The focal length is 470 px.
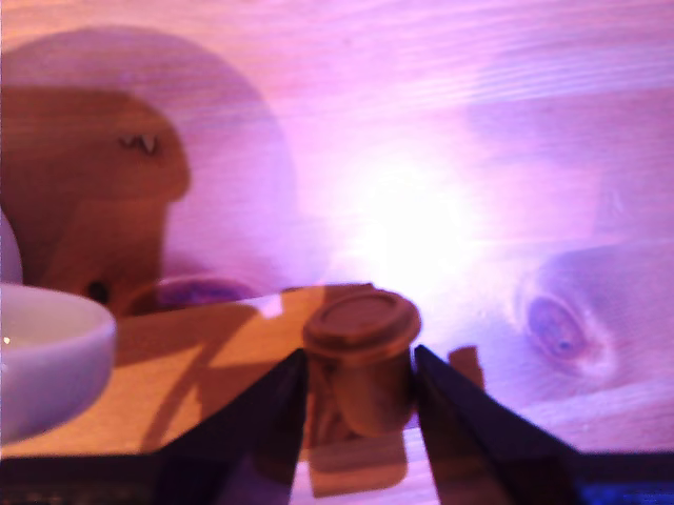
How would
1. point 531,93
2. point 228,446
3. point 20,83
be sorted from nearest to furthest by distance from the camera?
point 228,446, point 20,83, point 531,93

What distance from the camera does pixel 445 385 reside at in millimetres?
102

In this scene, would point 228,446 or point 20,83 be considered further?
point 20,83

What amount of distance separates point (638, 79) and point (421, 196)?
0.248 ft

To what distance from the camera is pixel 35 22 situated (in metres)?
0.117

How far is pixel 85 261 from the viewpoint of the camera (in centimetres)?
12.4

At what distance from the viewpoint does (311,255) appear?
13.3 cm

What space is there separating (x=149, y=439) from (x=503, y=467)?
0.100m

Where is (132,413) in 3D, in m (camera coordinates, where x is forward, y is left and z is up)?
(0.130, 0.056, -0.043)

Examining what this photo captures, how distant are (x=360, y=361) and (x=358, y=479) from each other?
0.050m

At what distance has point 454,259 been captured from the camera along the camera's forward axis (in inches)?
5.50

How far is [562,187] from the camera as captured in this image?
0.468 feet

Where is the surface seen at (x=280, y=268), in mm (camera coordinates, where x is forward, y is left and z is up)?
(132, 17, -3)

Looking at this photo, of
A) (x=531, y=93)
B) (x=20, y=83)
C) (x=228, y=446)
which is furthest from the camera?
(x=531, y=93)

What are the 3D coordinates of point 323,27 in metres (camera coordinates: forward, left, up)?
(0.128, 0.004, 0.061)

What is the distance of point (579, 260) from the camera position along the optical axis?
0.479 feet

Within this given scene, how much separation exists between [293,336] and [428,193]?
5.6 centimetres

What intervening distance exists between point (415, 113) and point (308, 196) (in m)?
0.038

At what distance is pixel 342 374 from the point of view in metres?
0.116

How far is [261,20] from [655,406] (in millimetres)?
168

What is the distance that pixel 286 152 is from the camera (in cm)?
12.9

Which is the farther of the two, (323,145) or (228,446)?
(323,145)
